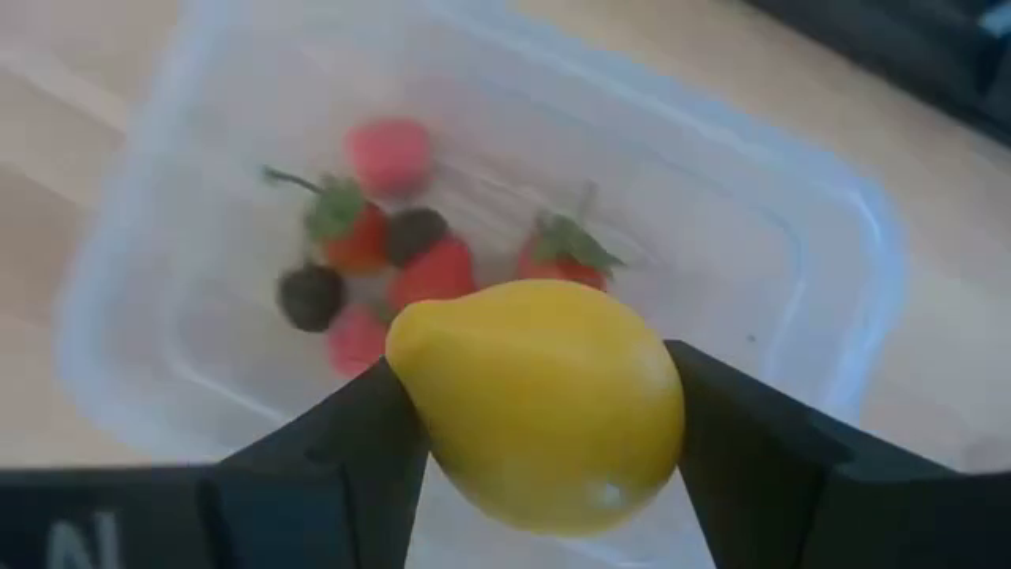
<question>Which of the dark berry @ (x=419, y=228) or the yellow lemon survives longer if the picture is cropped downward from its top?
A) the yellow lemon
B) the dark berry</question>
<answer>A) the yellow lemon</answer>
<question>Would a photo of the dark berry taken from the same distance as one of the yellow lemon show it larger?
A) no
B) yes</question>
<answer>A) no</answer>
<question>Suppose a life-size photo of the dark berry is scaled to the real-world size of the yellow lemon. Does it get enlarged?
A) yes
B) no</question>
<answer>A) yes</answer>
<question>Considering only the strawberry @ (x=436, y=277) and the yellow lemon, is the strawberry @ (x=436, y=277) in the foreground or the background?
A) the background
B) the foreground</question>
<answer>A) the background</answer>
